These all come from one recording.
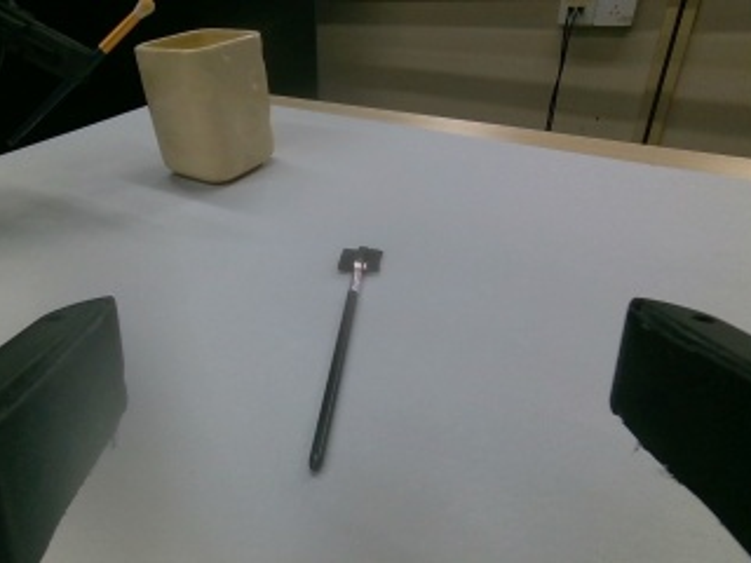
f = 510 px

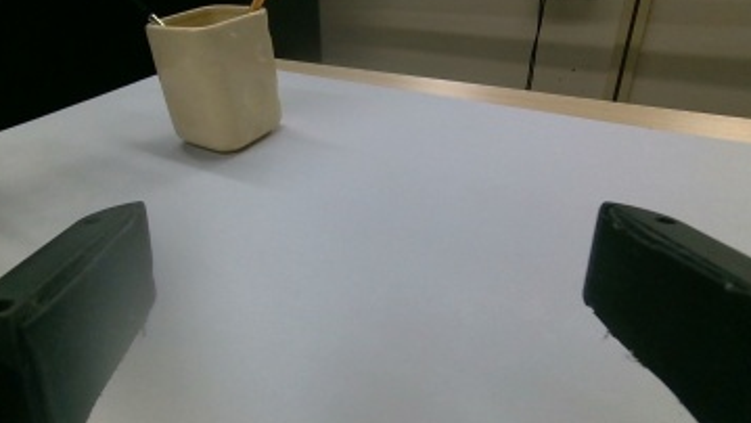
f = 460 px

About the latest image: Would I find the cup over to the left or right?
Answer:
left
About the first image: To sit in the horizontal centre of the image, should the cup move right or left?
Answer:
right
